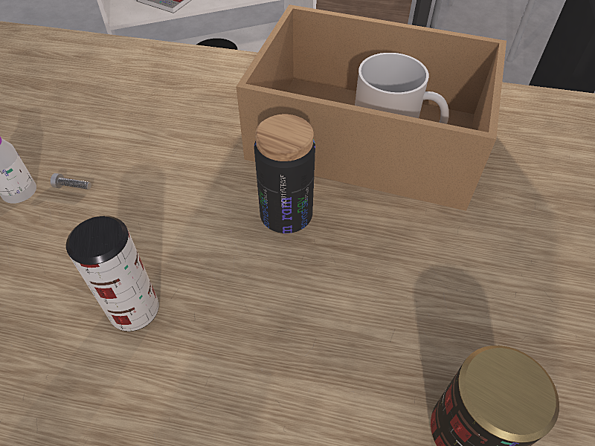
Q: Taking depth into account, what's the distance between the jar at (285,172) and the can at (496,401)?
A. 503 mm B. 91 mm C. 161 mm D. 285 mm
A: D
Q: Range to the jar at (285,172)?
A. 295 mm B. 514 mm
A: B
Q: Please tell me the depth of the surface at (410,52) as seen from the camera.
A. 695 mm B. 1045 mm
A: A
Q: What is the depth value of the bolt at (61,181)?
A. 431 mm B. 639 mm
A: B
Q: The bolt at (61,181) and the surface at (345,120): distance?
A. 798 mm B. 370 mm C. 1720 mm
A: B
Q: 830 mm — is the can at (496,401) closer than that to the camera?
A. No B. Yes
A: B
